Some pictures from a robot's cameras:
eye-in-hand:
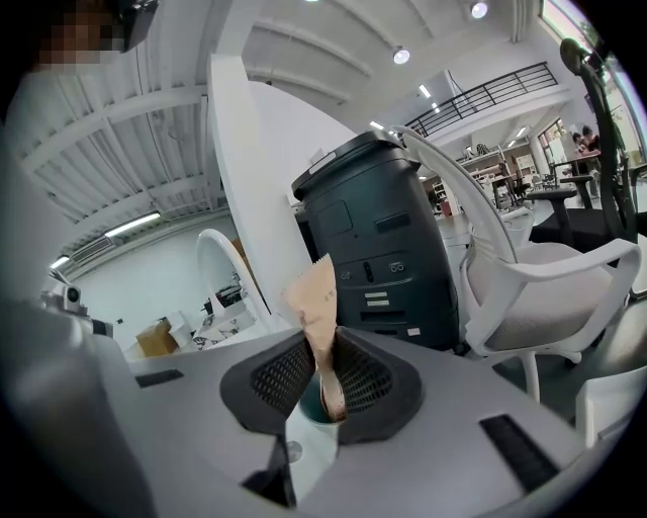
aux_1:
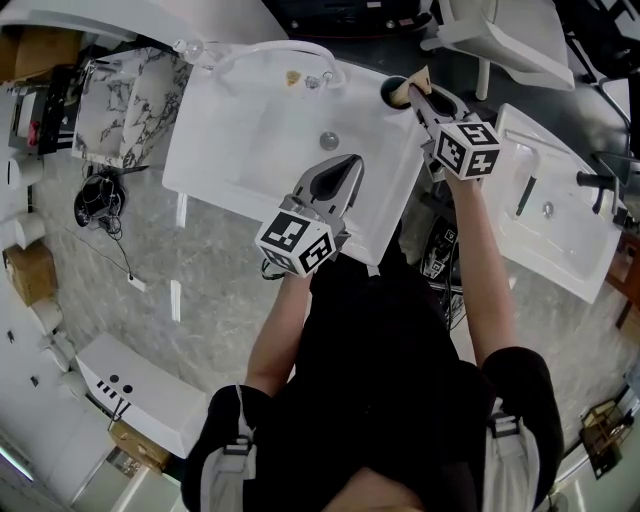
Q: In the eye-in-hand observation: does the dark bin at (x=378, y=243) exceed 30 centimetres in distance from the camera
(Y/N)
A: Y
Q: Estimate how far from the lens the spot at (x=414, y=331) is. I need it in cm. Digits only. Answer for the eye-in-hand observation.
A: 55.5
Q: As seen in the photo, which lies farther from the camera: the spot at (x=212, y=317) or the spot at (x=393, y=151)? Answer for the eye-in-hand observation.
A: spot at (x=212, y=317)
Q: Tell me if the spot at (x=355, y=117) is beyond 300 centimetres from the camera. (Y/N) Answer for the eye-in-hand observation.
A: Y
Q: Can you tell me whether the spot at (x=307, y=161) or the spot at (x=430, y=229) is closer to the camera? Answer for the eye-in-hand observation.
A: spot at (x=430, y=229)
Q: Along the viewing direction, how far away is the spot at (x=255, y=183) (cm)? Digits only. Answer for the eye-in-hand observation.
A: 60.3
